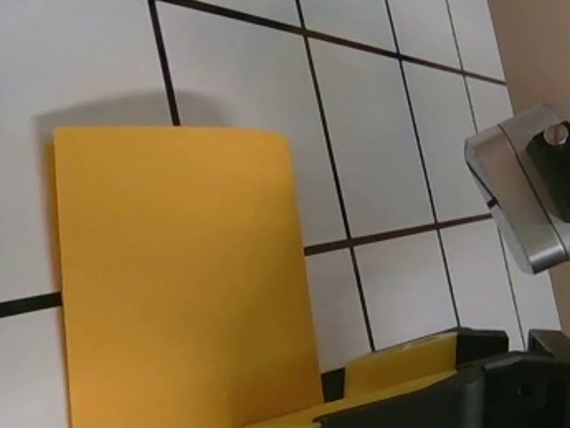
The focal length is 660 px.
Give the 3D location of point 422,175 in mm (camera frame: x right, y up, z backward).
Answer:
(76, 21, -387)

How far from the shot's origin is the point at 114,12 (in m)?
0.216

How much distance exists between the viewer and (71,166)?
0.591 feet

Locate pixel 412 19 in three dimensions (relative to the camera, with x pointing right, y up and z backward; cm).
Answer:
(7.6, 11.9, -42.8)

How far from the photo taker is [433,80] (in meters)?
0.435

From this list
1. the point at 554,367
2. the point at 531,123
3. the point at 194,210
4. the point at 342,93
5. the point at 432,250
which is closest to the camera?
the point at 554,367

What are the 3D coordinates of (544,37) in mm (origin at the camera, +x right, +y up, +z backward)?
(214, 147, -595)

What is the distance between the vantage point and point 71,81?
0.637 feet

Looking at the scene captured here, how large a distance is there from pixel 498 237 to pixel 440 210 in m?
0.091

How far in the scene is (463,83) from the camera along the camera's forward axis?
18.75 inches

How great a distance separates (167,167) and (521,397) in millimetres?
114

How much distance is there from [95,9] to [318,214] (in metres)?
0.129

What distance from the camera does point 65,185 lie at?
7.01 inches

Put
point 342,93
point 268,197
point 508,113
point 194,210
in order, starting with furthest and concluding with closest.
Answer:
1. point 508,113
2. point 342,93
3. point 268,197
4. point 194,210

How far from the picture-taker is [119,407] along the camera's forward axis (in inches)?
6.86

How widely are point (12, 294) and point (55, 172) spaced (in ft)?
0.123

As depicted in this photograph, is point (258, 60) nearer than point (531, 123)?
No

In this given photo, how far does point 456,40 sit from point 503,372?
1.236 ft

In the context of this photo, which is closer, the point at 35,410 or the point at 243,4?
the point at 35,410

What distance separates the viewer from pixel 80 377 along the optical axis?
170 mm

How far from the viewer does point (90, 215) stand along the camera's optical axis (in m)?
0.180

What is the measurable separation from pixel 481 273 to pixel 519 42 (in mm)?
260

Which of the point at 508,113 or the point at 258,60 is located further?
the point at 508,113
